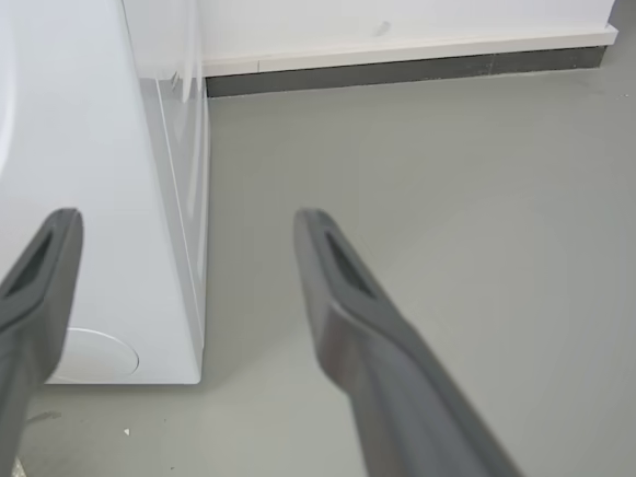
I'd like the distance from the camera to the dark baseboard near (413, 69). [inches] 38.5 in
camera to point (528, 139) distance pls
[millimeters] 897 mm
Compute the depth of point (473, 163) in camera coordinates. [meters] 0.856 m
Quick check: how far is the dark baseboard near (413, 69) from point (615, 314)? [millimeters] 500 mm
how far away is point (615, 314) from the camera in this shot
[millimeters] 690 mm
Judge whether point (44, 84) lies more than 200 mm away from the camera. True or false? True
